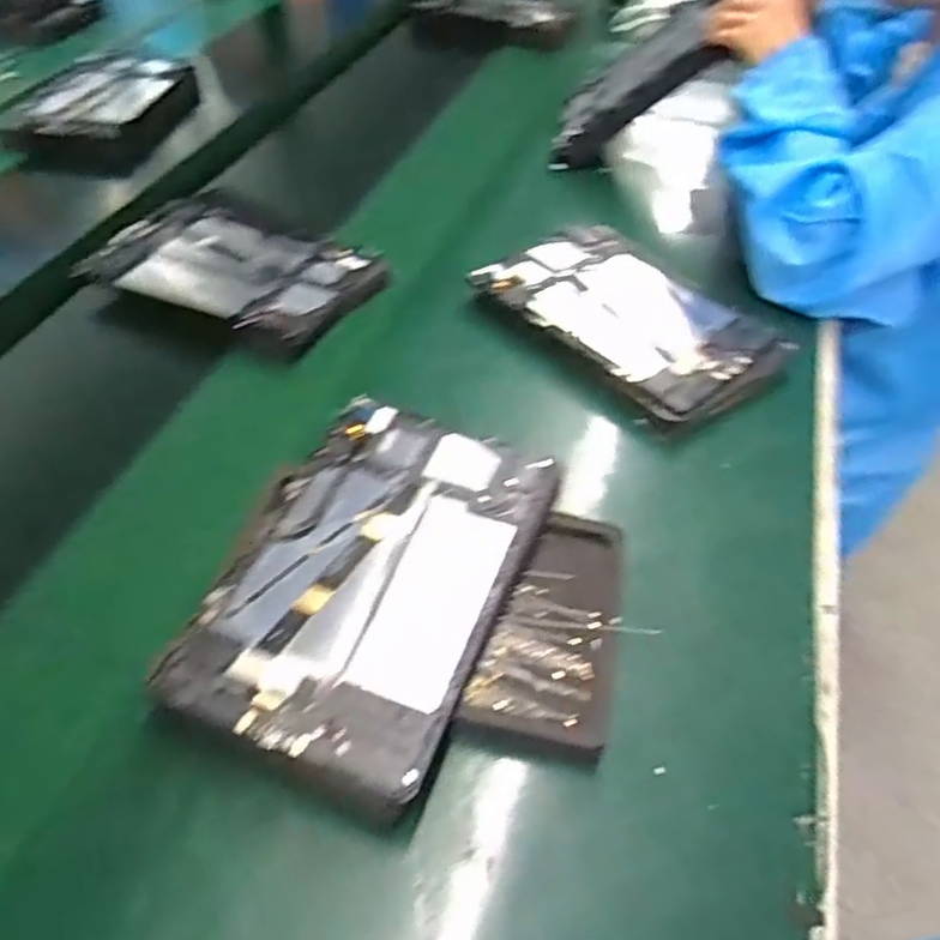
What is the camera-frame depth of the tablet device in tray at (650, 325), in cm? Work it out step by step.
Opposite edges: (516, 253), (749, 398)
Physical size across the line of sight ~ 24.6 cm
Size in pixels = sqrt((749 - 516)**2 + (398 - 253)**2) = 274 px
Focal length ~ 750 px
Distance from the camera = focal length * physical size / size in pixels = 750 * 24.6 / 274 = 67.3 cm
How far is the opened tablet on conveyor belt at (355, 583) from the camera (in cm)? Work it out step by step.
Opposite edges: (456, 431), (274, 765)
Physical size across the line of sight ~ 23.4 cm
Size in pixels = sqrt((456 - 274)**2 + (765 - 431)**2) = 380 px
Distance from the camera = focal length * physical size / size in pixels = 750 * 23.4 / 380 = 46.2 cm
